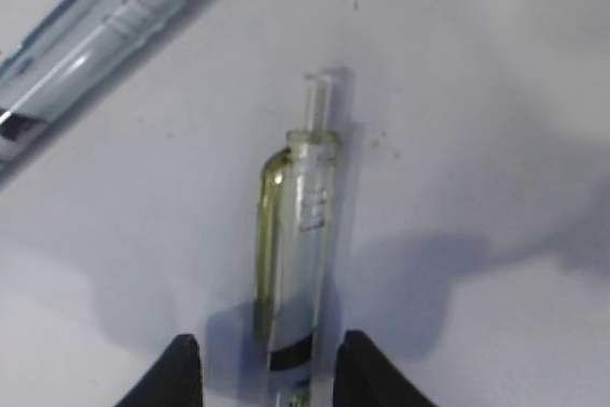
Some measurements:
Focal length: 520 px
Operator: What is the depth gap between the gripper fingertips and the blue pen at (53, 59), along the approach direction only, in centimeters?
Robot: 0.7 centimeters
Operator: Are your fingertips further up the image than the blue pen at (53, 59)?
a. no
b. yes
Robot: a
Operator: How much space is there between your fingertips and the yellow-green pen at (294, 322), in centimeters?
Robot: 1.3 centimeters
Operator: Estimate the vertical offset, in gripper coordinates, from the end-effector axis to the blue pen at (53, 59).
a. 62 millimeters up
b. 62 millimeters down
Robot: a
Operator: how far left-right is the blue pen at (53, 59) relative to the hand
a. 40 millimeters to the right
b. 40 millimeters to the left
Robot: b
